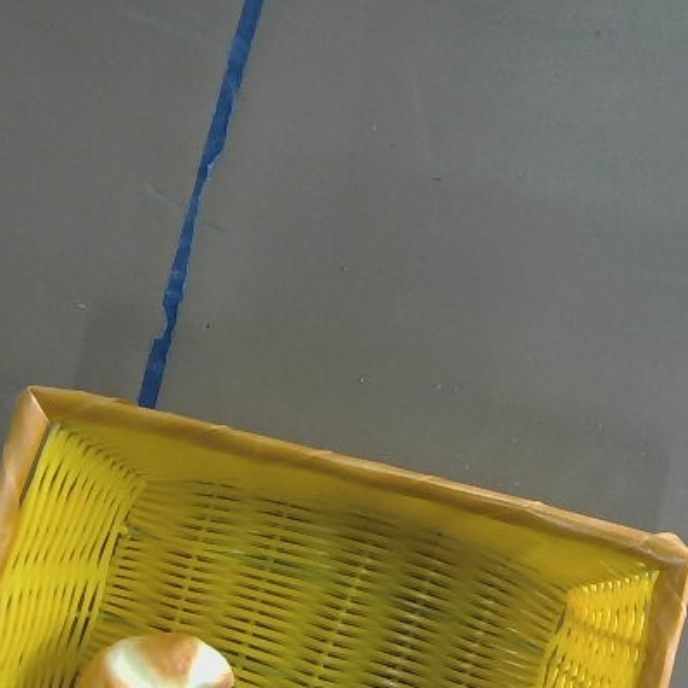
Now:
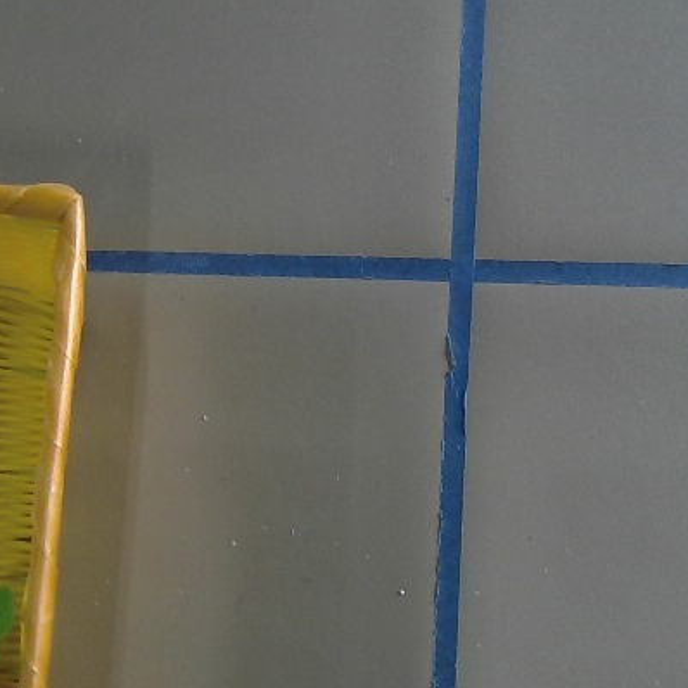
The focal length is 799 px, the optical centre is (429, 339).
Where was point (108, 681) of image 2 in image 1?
out of view
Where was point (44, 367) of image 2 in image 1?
[538, 644]
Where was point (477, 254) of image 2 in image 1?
out of view
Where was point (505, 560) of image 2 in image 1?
out of view
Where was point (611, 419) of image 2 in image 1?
out of view
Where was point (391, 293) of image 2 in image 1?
out of view
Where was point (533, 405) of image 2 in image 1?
out of view
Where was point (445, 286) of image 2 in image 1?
out of view
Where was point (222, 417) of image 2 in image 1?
out of view
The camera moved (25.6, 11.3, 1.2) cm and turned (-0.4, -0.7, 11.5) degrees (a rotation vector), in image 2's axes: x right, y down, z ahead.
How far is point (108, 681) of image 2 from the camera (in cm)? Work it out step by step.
Match in image 1: out of view, so can't triangulate
Estimated depth ≈ 35.7 cm
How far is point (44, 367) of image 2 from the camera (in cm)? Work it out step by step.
Match in image 1: (538, 644)
Lens distortion: small
Without the rotation = (538, 644) rotated by (0.4, 0.7, -11.5) degrees = (606, 610)
Shift in x = 606 - 44 = 562 px
Pixels from centre = 606 - 429 = 177 px
Depth = (focal length × move right - pixels from centre × move ahead) / shift = (799 × 25.6 - 177 × 1.2) / 562 = (20454.4 - 212.4) / 562 = 20242 / 562 = 36.0 cm
